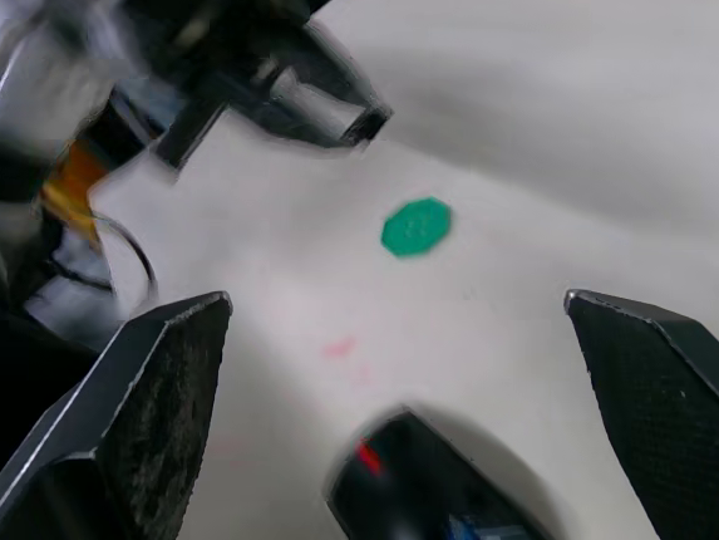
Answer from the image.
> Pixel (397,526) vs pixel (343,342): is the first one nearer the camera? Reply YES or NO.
YES
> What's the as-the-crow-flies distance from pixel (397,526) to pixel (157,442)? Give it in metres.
around 0.146 m
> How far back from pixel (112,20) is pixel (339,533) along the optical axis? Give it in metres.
around 0.043 m
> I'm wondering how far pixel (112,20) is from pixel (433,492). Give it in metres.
around 0.211 m
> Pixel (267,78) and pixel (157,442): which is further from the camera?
pixel (267,78)
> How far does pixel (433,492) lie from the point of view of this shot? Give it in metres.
around 0.186 m
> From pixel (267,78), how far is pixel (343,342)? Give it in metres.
around 0.154 m
